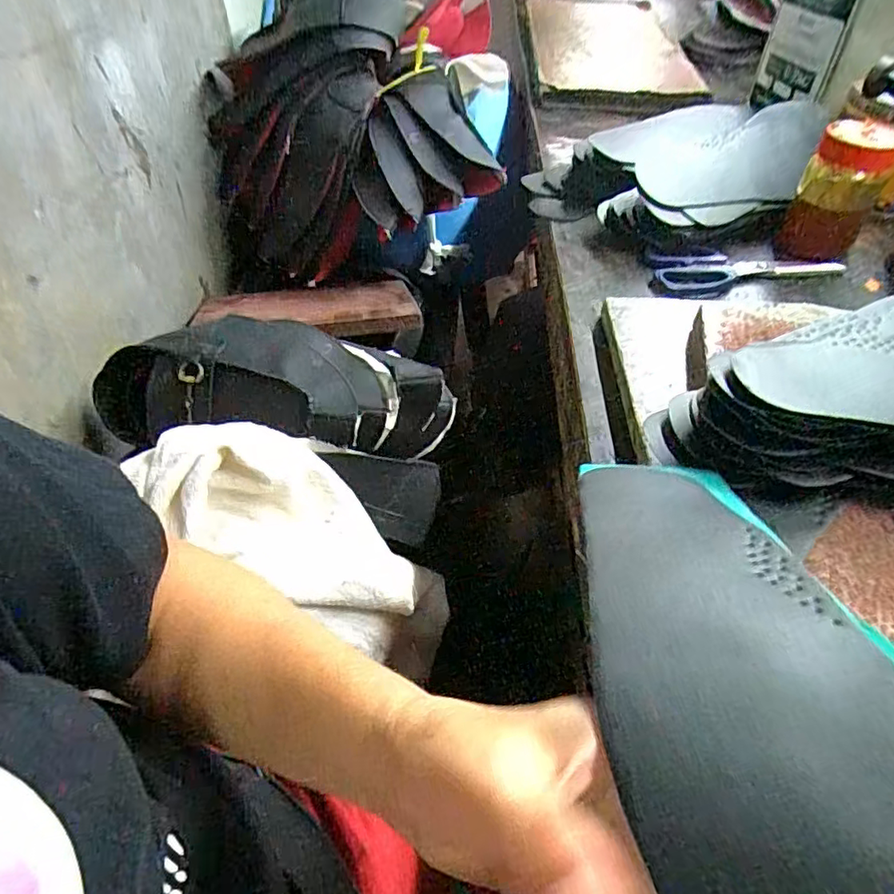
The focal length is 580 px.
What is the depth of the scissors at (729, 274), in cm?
56.9
